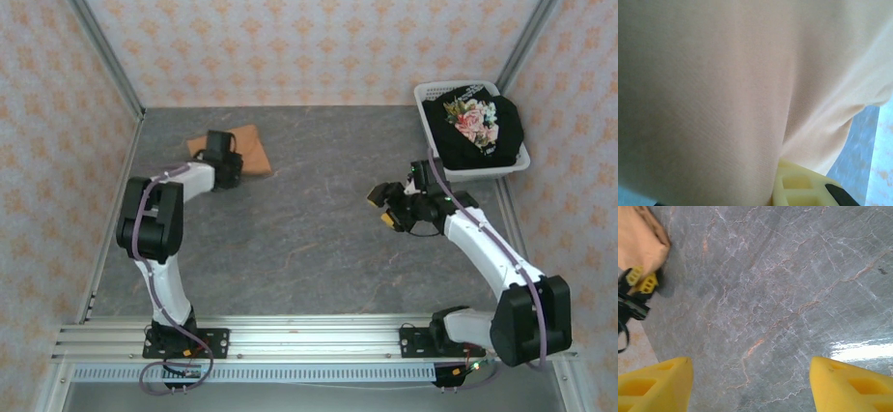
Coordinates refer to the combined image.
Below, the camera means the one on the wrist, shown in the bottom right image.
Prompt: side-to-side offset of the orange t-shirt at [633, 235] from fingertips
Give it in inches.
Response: I'd say 9.9 in left.

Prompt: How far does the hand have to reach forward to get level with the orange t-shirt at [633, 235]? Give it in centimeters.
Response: Roughly 36.6 cm ahead of the tips.

